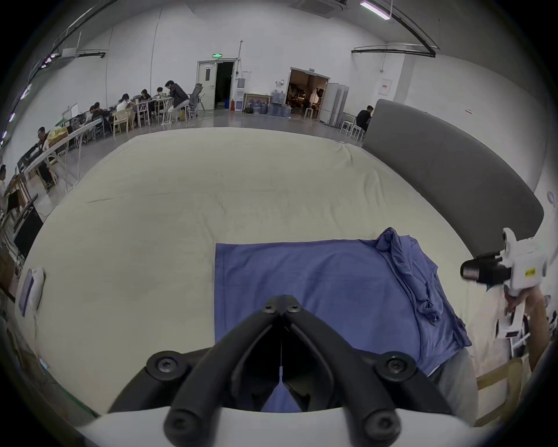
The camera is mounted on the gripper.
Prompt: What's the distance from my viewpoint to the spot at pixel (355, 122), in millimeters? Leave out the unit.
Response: 4946

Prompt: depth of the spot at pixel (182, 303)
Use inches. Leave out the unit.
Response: 8.7

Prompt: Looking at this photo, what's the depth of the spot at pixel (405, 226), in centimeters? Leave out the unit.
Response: 48.9

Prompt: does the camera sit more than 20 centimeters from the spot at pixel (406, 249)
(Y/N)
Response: Y

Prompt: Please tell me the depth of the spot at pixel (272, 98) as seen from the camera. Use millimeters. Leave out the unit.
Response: 4937

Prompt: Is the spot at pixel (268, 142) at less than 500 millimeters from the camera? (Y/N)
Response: N

